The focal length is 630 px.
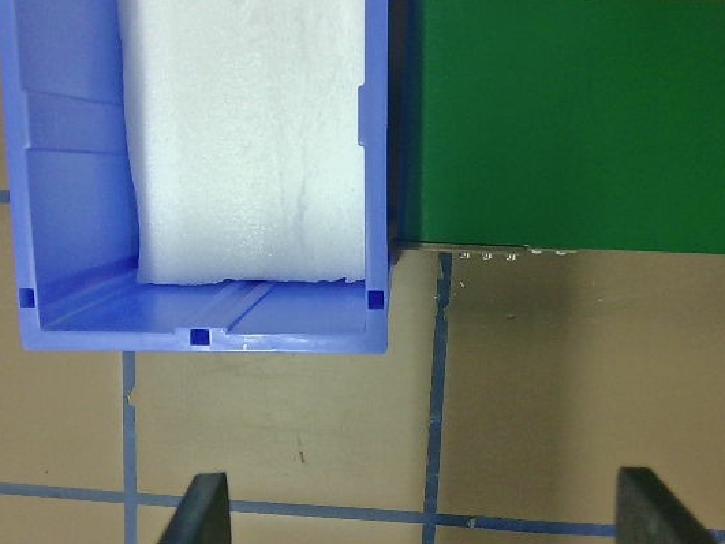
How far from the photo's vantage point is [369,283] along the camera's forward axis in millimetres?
335

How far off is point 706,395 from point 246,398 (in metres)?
0.347

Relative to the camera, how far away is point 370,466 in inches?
19.56

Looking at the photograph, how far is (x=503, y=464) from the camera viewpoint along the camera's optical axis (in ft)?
1.605

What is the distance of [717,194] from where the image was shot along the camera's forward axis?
376 mm

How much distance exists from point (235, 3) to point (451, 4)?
14.6 cm

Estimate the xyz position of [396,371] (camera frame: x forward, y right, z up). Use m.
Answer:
(0.482, 0.026, -0.075)

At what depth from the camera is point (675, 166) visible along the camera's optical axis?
37.6 centimetres

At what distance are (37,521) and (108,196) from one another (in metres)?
0.293

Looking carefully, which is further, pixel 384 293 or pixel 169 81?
pixel 169 81

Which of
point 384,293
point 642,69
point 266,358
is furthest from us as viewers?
point 266,358

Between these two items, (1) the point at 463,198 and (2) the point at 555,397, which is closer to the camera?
(1) the point at 463,198

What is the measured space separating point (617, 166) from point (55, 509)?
0.500 metres

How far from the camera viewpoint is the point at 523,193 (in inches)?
15.11

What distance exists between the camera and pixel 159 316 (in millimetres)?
378

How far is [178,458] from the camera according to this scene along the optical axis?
507mm

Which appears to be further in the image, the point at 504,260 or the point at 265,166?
the point at 504,260

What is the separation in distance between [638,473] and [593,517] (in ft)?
1.314

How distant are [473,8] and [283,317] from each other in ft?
0.696

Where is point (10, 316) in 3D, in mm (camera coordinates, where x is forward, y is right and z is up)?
(496, -275, -35)

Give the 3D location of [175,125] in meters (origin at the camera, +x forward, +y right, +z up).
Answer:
(0.432, -0.128, 0.100)

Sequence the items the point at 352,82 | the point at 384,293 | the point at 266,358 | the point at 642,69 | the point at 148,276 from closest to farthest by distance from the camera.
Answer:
the point at 384,293 → the point at 642,69 → the point at 352,82 → the point at 148,276 → the point at 266,358

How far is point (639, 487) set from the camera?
0.436ft
